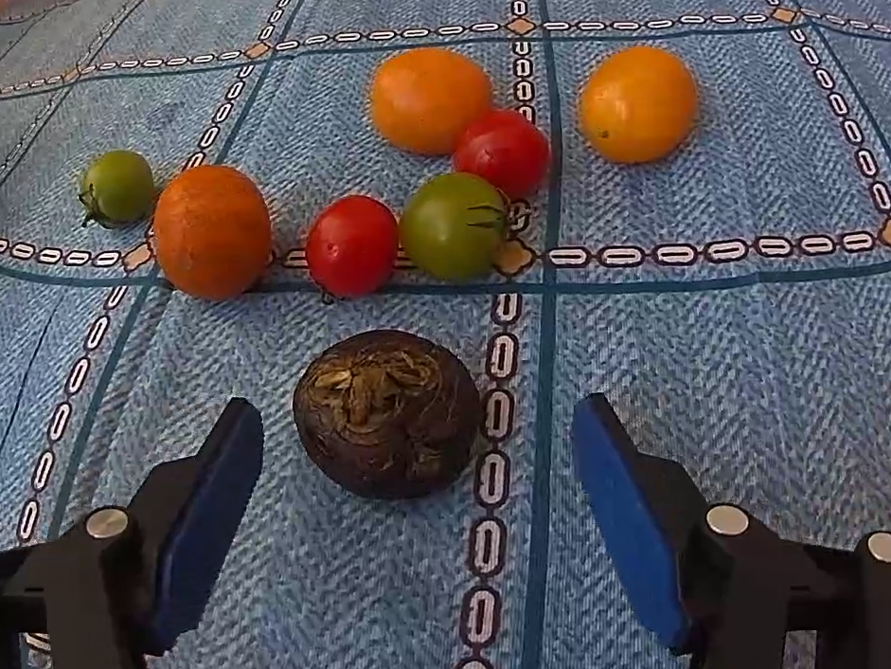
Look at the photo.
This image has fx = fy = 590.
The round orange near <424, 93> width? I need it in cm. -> 4.1
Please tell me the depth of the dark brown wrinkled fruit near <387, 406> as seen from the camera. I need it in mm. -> 117
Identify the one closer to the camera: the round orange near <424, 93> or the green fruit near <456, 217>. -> green fruit
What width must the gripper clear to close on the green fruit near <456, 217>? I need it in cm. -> 2.7
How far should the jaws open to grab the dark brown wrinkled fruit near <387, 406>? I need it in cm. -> 4.0
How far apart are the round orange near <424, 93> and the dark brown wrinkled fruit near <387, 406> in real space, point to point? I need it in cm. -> 10.6
